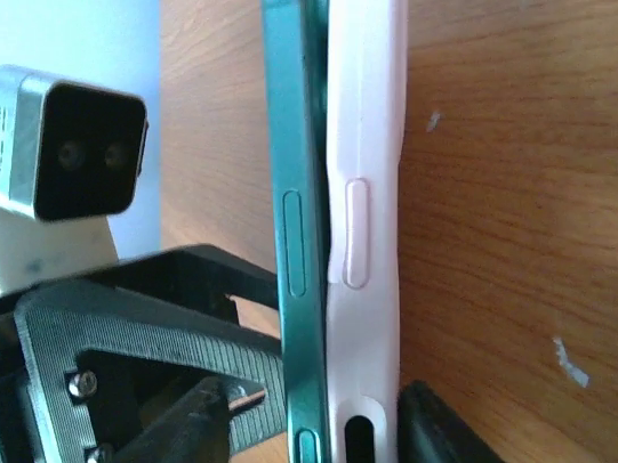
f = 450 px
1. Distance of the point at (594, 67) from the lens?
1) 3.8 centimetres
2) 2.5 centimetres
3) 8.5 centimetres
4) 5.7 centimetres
3)
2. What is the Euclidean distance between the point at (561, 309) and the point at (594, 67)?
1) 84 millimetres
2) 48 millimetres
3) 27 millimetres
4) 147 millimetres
2)
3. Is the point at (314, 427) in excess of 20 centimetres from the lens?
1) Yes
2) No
2)
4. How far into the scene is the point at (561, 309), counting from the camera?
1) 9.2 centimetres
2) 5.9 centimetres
1)
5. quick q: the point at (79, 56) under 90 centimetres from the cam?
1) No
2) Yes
2)
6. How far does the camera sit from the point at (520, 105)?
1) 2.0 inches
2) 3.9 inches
2)
